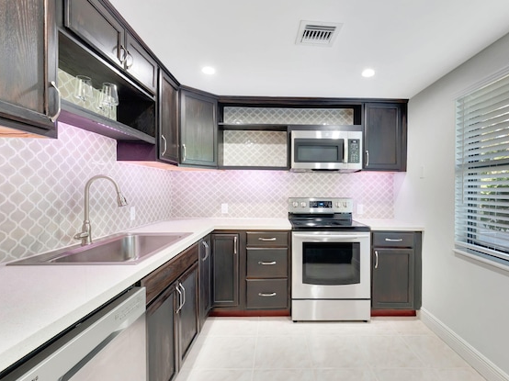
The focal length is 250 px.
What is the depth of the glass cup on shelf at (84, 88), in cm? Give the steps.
Edges: (83, 75), (83, 101)
Actual size ≈ 14.0 cm
Size in the image = 101 - 75 = 26 px
Depth = focal length · actual size / size in the image = 250 · 14.0 / 26 = 134.6 cm
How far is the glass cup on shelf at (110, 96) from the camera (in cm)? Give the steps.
Edges: (109, 82), (109, 106)
Actual size ≈ 14.0 cm
Size in the image = 106 - 82 = 24 px
Depth = focal length · actual size / size in the image = 250 · 14.0 / 24 = 145.8 cm
